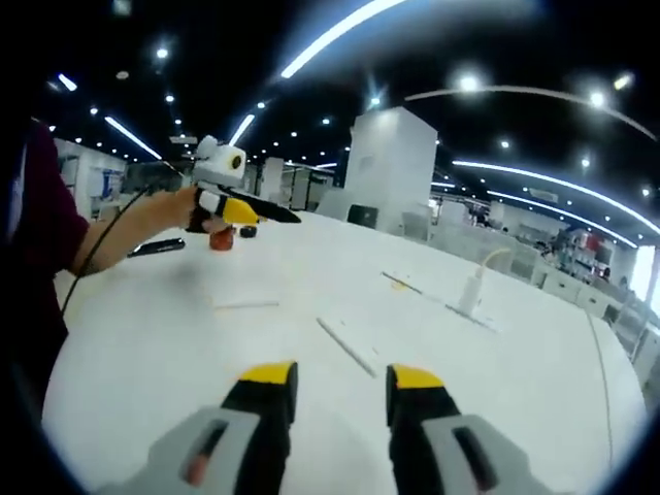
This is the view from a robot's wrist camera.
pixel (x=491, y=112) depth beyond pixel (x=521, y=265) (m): 1.16
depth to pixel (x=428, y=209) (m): 2.57
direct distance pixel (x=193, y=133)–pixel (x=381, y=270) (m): 5.98
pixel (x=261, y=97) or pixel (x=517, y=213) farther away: pixel (x=517, y=213)
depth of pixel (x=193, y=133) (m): 3.81
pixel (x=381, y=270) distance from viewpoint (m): 0.49
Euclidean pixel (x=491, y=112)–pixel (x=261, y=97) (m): 3.75
